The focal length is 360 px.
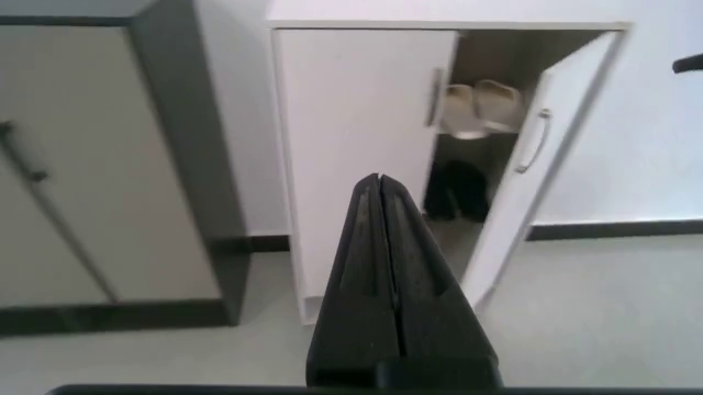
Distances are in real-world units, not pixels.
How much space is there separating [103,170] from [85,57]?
183mm

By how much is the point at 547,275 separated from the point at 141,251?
1.04 metres

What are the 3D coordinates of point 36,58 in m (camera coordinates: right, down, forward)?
(-0.388, -0.177, 0.461)

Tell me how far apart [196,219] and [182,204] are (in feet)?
0.13

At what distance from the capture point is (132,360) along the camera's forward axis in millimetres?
855

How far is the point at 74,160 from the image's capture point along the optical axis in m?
0.56

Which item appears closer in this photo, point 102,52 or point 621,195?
point 102,52

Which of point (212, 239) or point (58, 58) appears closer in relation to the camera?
point (58, 58)

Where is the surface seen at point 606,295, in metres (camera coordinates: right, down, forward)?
(0.724, 0.268, 1.016)

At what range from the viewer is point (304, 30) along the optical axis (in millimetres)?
452

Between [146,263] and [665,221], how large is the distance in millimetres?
1534

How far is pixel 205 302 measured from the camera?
0.82 m

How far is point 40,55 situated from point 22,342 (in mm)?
775

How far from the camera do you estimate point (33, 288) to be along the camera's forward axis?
2.522 feet

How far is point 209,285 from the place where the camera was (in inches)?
30.94

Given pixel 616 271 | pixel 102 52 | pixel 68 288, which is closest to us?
pixel 102 52

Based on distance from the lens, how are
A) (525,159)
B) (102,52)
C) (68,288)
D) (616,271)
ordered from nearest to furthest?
(102,52)
(525,159)
(68,288)
(616,271)

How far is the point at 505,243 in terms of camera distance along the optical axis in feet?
2.39

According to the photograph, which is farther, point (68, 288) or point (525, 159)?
point (68, 288)

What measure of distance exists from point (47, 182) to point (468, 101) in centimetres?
71.8

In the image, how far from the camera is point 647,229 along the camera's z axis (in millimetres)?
1210

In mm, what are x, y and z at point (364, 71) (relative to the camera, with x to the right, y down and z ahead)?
(21, -172, 490)

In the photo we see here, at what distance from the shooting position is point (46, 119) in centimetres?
51.4
